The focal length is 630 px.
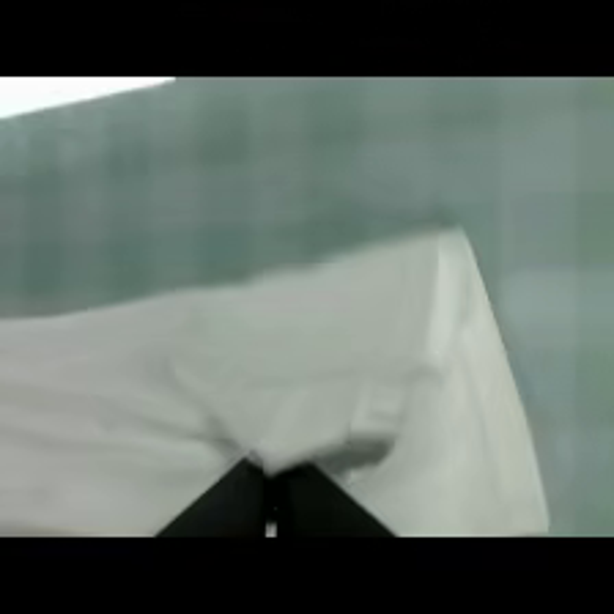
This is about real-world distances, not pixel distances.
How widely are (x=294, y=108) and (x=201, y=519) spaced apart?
33.1cm

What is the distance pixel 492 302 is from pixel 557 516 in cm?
12.3

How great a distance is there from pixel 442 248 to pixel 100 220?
0.256 m

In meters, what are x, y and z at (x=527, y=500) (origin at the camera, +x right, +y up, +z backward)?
(0.144, -0.087, -0.348)

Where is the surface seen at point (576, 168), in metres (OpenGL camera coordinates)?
(0.167, 0.094, -0.340)

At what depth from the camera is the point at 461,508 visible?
0.352 metres

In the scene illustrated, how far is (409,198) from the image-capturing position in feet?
1.244

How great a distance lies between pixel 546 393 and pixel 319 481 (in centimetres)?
23.4

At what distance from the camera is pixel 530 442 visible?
352 millimetres

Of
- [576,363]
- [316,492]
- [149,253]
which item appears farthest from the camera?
[149,253]

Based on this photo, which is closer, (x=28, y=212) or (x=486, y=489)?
(x=486, y=489)

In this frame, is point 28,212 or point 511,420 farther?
point 28,212

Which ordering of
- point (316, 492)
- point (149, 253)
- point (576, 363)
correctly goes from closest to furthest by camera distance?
point (316, 492)
point (576, 363)
point (149, 253)

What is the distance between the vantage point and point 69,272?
19.21 inches

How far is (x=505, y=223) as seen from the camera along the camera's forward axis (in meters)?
0.357

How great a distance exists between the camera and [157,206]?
1.500ft

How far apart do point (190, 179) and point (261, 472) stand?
316 millimetres

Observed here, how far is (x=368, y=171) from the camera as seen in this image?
38.9 cm

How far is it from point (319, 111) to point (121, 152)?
0.518 ft

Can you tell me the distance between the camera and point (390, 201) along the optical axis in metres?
0.384

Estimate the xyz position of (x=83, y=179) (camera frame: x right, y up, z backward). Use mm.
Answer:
(-141, 126, -485)

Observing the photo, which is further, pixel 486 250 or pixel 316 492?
pixel 486 250

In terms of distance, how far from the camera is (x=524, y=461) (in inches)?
13.81
